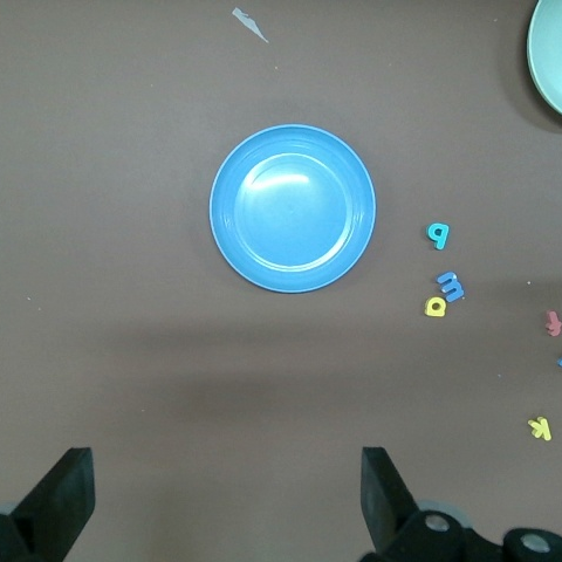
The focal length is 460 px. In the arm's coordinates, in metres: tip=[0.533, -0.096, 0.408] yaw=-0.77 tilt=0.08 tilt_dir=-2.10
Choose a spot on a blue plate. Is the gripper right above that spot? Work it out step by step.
Blue plate: at (292, 198)
Spot straight below the gripper: (243, 281)
Offset right in the image: about 0.062 m
Offset up in the image: about 0.101 m
Image right, in the arm's axes = (cos(yaw), sin(yaw)) = (cos(-0.77), sin(-0.77)) = (0.718, -0.696)
Image up, in the arm's axes = (-sin(yaw), cos(yaw)) = (0.696, 0.718)
Move = offset right * image right + offset up * image up = 0.062 * (0.718, -0.696) + 0.101 * (0.696, 0.718) = (0.115, 0.029) m
New position = tip + move = (0.533, -0.096) + (0.115, 0.029) = (0.648, -0.067) m
Length of the move = sqrt(0.115^2 + 0.029^2) = 0.119 m
Lined up (within 0.02 m)? 0.119 >= 0.02, so no
